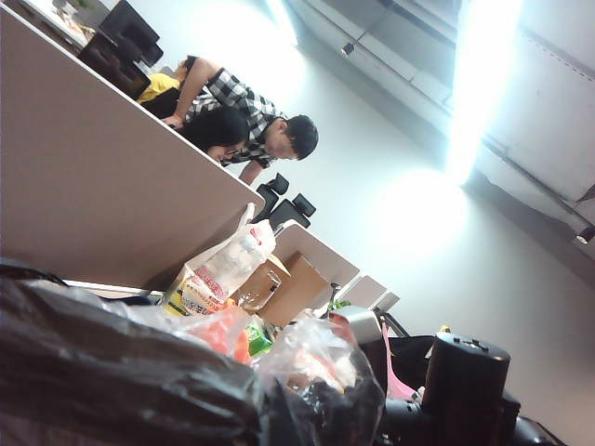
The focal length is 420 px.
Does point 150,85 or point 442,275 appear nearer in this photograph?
point 150,85

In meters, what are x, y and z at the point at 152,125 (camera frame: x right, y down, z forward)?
(-0.225, -0.144, 0.620)

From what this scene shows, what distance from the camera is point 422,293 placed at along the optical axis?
14.850ft

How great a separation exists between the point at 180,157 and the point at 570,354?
480.6cm

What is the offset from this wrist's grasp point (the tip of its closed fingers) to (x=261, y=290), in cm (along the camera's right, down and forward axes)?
(-9.9, 12.6, 95.0)

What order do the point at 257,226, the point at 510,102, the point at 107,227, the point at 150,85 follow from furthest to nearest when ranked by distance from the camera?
1. the point at 510,102
2. the point at 150,85
3. the point at 257,226
4. the point at 107,227

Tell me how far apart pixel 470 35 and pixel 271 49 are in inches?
116.36

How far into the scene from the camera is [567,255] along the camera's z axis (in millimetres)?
4557

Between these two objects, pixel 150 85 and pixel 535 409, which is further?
pixel 535 409

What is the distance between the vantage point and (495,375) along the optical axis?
12.88 inches

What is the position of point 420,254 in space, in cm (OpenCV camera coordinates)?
(126.6, 32.8, 464.0)

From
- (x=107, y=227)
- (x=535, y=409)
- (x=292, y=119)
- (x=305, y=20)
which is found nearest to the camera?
(x=107, y=227)

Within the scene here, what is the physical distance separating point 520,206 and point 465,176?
26.49 inches

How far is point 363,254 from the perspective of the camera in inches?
183.58

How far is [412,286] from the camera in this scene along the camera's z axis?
14.927ft

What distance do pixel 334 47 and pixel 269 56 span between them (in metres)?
0.83

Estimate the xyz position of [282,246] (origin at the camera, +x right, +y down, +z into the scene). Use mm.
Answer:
(-72, 69, 1292)

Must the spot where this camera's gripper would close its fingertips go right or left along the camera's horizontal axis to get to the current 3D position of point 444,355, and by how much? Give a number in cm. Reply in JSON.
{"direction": "right", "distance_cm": 12.3}

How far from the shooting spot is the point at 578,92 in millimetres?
2753

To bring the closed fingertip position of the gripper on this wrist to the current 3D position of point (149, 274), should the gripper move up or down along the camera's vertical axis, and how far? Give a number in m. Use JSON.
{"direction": "down", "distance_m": 0.068}

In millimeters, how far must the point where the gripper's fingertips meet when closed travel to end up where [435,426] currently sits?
300

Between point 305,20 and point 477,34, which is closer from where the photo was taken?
point 477,34

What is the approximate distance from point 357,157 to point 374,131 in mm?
395

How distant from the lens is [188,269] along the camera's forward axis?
87.9 centimetres

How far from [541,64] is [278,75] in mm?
3282

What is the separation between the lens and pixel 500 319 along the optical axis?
4410 millimetres

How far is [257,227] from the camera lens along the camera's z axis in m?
0.98
